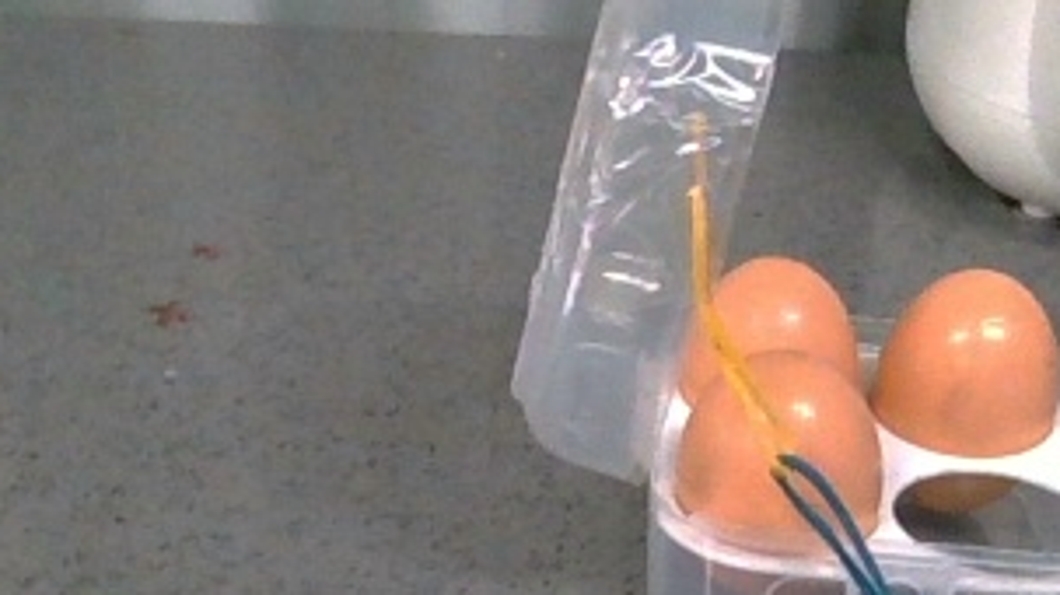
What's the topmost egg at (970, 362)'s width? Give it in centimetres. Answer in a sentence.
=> From the image, the width of the topmost egg at (970, 362) is estimated at 3.8 centimeters.
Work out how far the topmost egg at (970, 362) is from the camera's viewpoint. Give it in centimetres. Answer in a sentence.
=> As far as I can tell, the topmost egg at (970, 362) is 29.8 centimeters from the camera.
